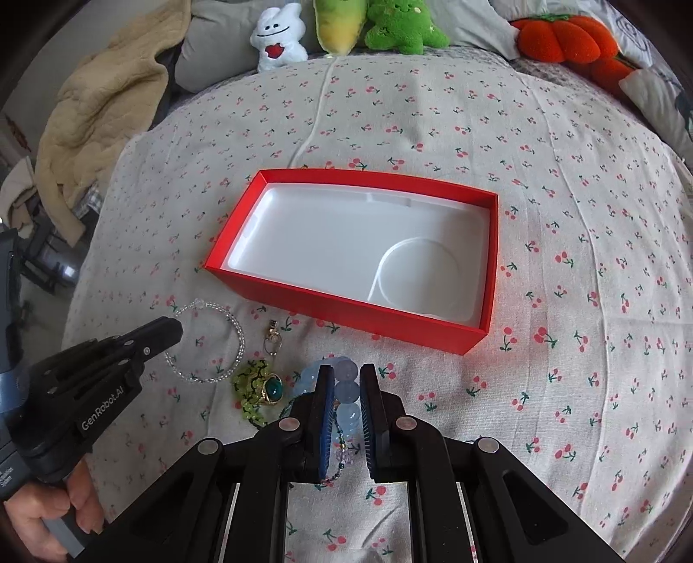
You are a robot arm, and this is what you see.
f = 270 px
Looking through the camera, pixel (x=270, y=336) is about 19.1 cm away.
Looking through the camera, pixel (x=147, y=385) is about 19.3 cm away.
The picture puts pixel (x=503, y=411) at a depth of 13.7 cm.
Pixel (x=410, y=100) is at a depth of 23.9 cm.
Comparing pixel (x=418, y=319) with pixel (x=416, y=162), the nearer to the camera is pixel (x=418, y=319).
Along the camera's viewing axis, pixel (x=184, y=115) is 33.3 cm out.
